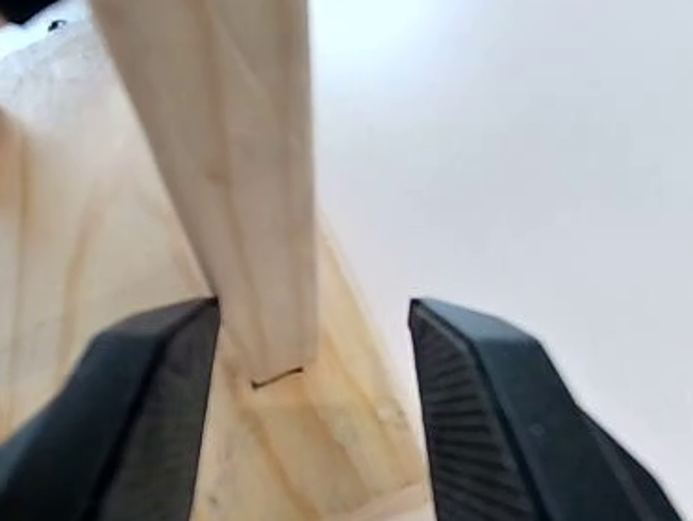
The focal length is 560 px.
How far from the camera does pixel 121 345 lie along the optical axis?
68mm

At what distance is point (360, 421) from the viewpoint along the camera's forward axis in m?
0.128

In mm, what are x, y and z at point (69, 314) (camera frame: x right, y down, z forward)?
(-85, 16, 165)

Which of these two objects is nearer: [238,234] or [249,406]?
[238,234]

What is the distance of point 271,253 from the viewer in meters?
0.091

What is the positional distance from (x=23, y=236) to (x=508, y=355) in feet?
0.597

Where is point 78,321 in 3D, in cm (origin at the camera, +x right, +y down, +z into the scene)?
(-8.0, 1.8, 16.1)

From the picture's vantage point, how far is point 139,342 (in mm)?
68

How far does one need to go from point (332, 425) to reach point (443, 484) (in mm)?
54

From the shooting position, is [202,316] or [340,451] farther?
[340,451]

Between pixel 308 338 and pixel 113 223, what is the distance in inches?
3.75

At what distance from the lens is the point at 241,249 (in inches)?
3.44

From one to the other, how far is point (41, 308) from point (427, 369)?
13.8 cm

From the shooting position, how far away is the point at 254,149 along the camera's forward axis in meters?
0.070

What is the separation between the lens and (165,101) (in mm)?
62

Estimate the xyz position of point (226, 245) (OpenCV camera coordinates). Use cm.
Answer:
(-1.8, -0.2, 8.5)

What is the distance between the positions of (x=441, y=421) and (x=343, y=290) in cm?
7.5

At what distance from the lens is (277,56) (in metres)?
0.062

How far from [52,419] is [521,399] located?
0.170 ft

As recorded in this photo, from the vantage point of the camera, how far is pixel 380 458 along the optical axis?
12.3 cm

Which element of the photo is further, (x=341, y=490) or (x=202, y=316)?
(x=341, y=490)
